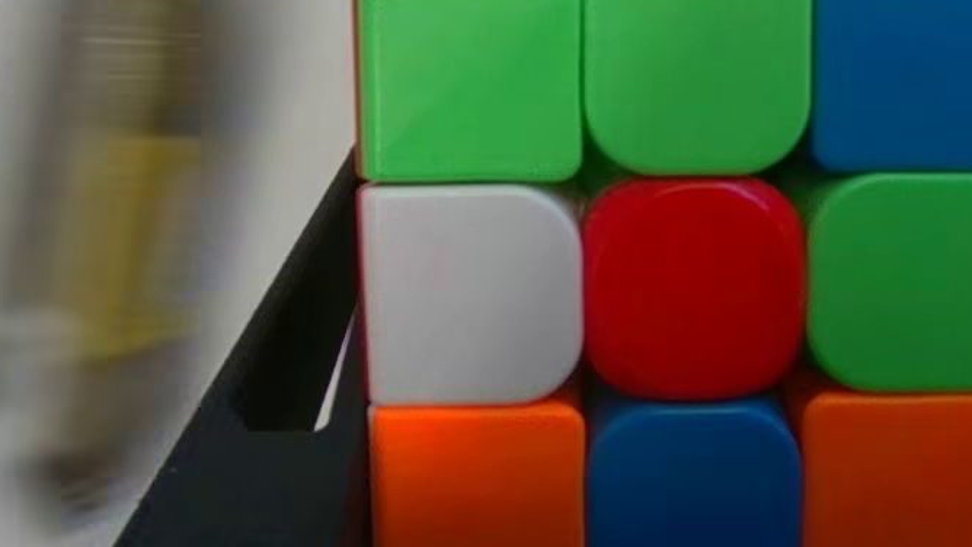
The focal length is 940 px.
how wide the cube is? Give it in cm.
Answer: 1.9
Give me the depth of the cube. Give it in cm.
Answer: 8.1
